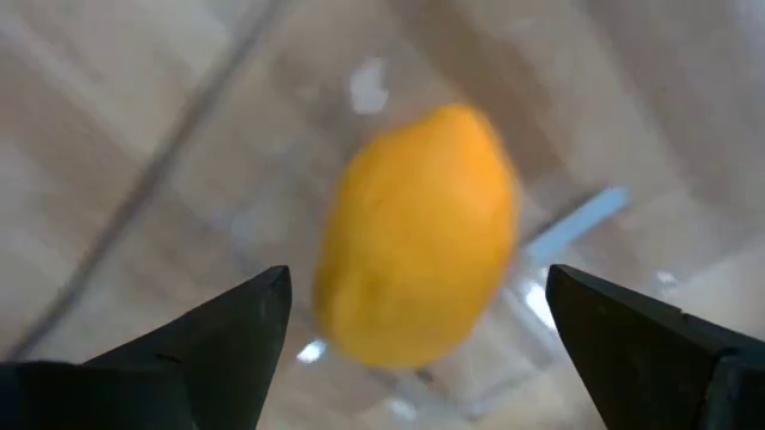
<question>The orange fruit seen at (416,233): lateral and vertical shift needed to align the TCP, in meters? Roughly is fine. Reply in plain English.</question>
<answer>Lining up the fingers on the orange fruit seen at (416,233) means moving them 0.00 m left and 0.02 m up.</answer>
